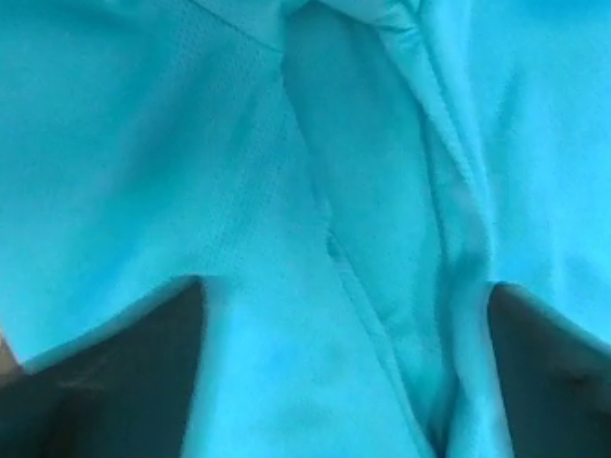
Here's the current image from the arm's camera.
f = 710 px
depth to the surface at (478, 250) = 20 cm
depth to the surface at (300, 17) = 18 cm
depth to the surface at (197, 318) = 14 cm
depth to the surface at (513, 174) = 20 cm
depth to the surface at (338, 88) = 18 cm
depth to the surface at (103, 79) = 18 cm
